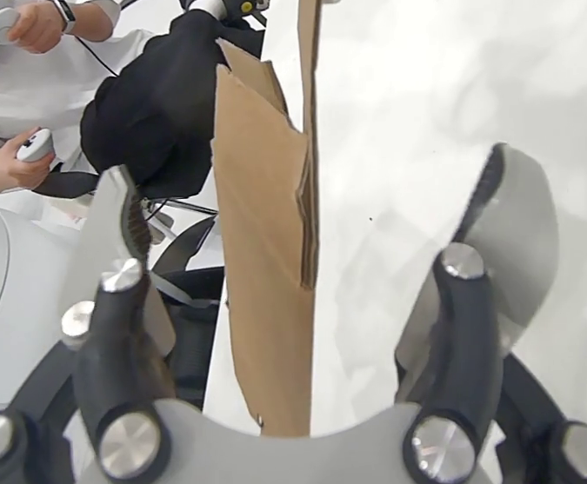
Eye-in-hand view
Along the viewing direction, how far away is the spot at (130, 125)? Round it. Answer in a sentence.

The range from the camera to the spot at (130, 125) is 59 centimeters.

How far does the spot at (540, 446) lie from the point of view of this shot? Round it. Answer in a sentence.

Judging by eye, the spot at (540, 446) is 7 centimeters from the camera.

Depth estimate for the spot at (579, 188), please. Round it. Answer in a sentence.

The image puts the spot at (579, 188) at a depth of 24 centimeters.

